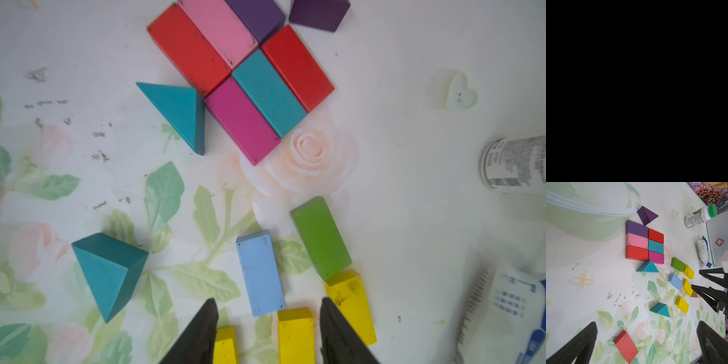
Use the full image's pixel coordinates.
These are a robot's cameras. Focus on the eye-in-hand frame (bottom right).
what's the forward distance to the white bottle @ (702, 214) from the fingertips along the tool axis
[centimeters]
Estimated 35.2 centimeters.

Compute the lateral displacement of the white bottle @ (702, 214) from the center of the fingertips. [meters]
I'd say 0.198 meters right.

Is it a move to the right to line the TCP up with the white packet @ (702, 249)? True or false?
true

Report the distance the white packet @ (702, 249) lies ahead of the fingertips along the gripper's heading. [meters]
Around 0.378 meters forward.

